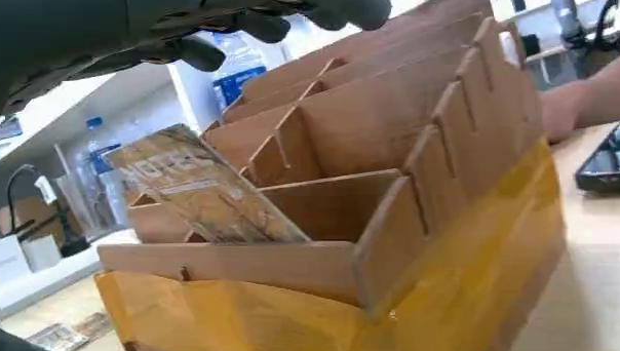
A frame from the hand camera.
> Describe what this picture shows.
A black robotic hand hovers over a brown divided box wrapped with yellowish tape, with a printed card leaning in one of its compartments and shelves in the background.
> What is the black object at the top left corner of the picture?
It is part of a black robotic hand or gripper.
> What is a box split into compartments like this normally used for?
Sorting and storing small items
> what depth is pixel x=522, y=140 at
about 19.4 centimeters
